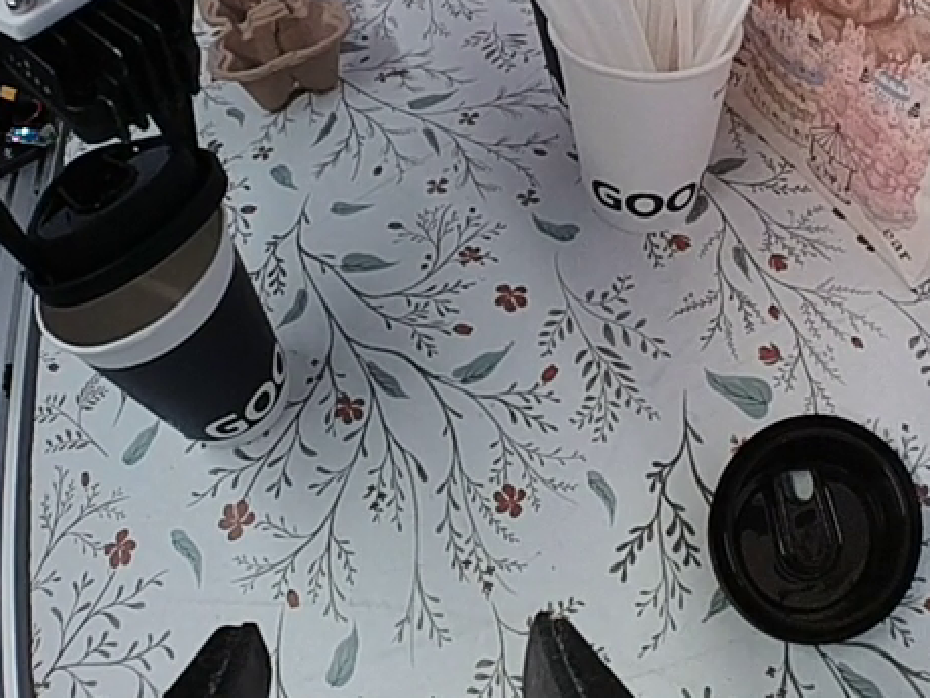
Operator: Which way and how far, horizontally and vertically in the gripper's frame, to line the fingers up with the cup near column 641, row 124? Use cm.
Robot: To center the cup near column 641, row 124 on the tool axis, the gripper moves 11 centimetres to the right and 4 centimetres up.
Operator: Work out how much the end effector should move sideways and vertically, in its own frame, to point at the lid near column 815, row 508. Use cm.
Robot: Move 17 centimetres to the right and 8 centimetres down.
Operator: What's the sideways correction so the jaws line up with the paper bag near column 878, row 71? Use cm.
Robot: Approximately 22 centimetres to the right.
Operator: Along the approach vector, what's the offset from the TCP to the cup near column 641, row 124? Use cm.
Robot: Something like 22 centimetres.
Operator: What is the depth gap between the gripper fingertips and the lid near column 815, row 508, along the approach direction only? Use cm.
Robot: Roughly 11 centimetres ahead of the tips.
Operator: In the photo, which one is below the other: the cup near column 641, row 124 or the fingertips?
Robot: The fingertips appear below the cup near column 641, row 124 in the photo.
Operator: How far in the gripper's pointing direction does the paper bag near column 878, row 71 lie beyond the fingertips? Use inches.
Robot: About 8 inches along the axis.
